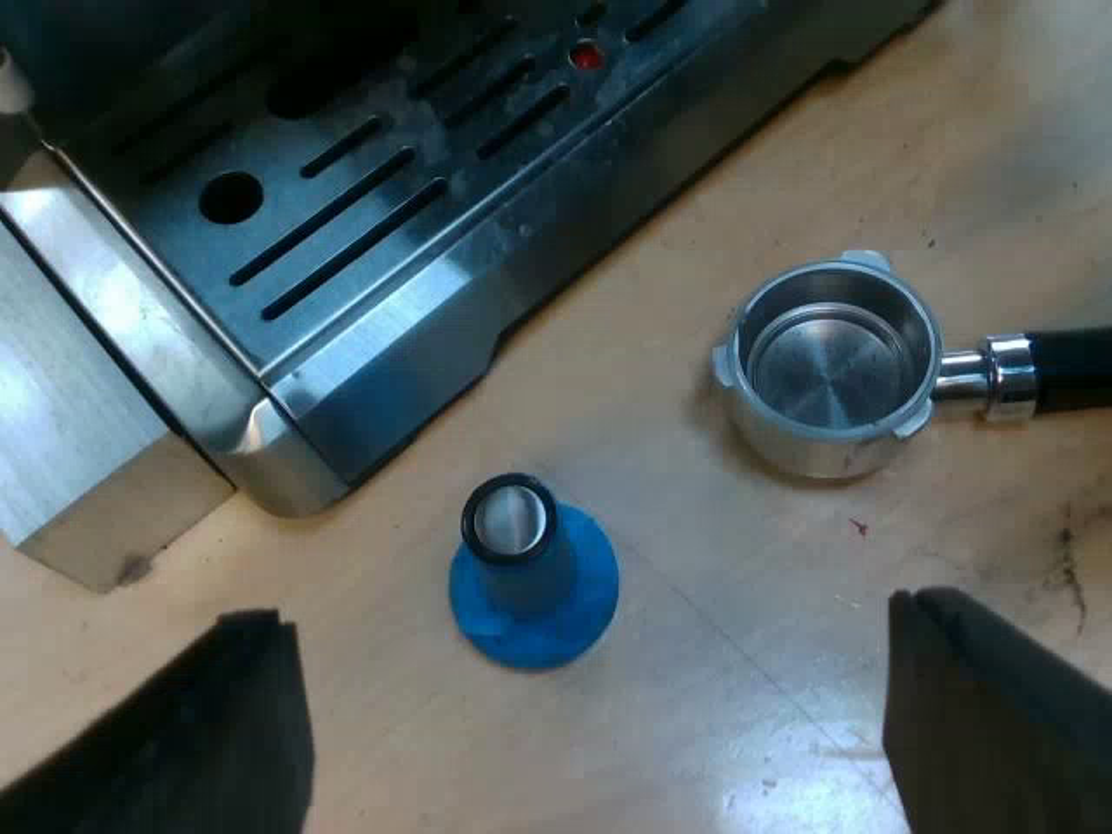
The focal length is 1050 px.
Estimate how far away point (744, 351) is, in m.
0.312
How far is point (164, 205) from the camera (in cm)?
31.4
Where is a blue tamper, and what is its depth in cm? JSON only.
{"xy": [534, 565], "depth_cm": 25.8}
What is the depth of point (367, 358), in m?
0.297
